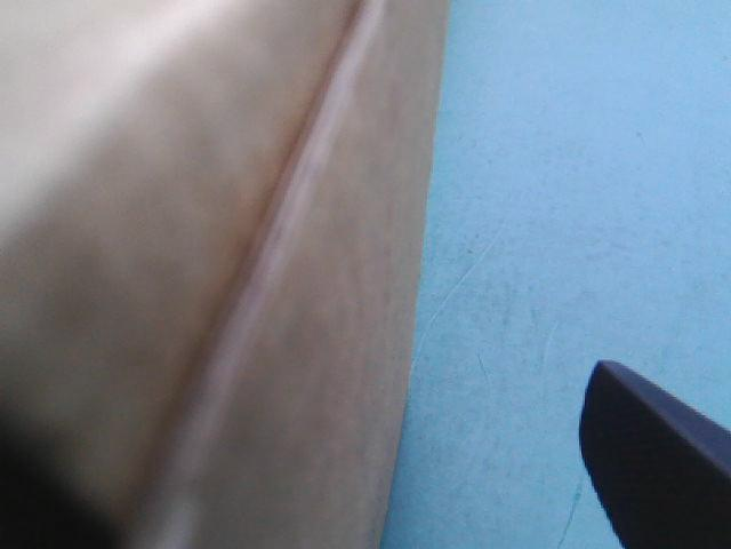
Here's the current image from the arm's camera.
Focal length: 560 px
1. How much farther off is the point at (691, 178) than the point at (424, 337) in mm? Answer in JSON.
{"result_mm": 41}
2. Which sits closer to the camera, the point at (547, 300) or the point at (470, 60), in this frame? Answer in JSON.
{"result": "point at (547, 300)"}
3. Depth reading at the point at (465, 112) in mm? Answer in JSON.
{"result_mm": 315}
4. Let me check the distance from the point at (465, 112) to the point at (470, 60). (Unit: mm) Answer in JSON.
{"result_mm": 47}
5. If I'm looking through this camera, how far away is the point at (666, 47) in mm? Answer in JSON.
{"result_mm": 337}
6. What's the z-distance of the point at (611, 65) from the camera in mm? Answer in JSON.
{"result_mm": 330}
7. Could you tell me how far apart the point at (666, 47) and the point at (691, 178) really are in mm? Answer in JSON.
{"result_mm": 107}
